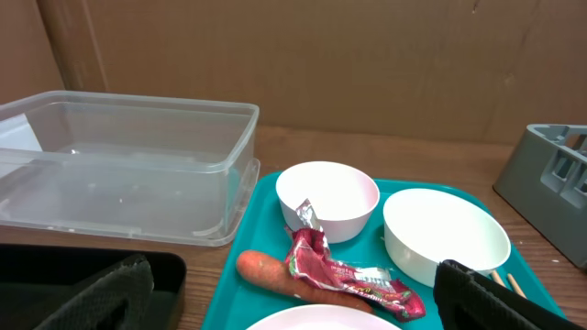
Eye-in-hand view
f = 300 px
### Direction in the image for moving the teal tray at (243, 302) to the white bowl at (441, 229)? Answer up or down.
up

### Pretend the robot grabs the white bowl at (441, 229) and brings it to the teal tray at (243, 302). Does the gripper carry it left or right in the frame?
left

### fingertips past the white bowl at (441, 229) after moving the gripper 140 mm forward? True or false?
false

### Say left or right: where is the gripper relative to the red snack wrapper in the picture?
left

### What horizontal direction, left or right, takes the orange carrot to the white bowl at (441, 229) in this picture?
right

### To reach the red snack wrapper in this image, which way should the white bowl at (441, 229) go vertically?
down

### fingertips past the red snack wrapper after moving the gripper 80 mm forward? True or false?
false

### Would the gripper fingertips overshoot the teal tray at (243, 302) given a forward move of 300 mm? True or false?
true

